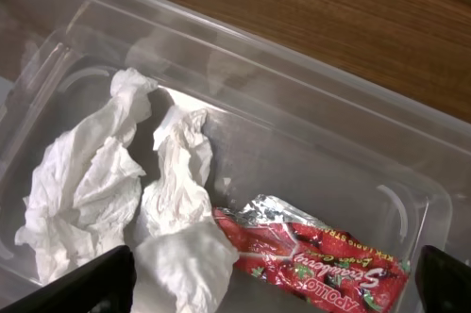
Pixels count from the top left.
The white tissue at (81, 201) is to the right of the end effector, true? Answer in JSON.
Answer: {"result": false}
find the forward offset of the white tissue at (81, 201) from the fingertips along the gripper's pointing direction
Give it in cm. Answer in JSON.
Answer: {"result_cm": 8.0}
